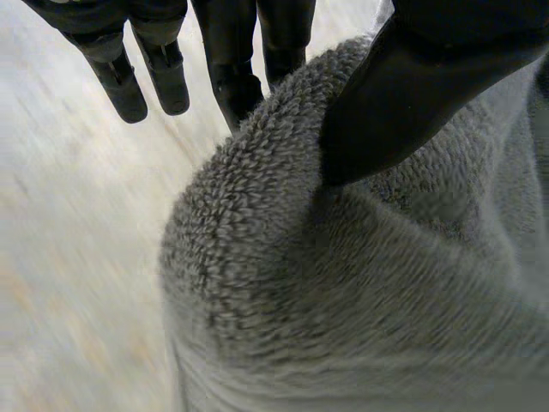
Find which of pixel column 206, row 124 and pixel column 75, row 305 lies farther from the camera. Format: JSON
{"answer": "pixel column 206, row 124"}
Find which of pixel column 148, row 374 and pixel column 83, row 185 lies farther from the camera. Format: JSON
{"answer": "pixel column 83, row 185"}
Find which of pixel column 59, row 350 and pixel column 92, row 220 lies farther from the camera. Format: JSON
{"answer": "pixel column 92, row 220"}
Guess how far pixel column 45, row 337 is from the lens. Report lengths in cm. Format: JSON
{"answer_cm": 49}
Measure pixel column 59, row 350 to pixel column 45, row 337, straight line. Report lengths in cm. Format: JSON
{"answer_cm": 3}
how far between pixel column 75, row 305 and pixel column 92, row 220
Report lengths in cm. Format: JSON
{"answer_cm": 14}
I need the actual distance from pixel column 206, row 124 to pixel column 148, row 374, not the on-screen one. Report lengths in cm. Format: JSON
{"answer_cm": 47}
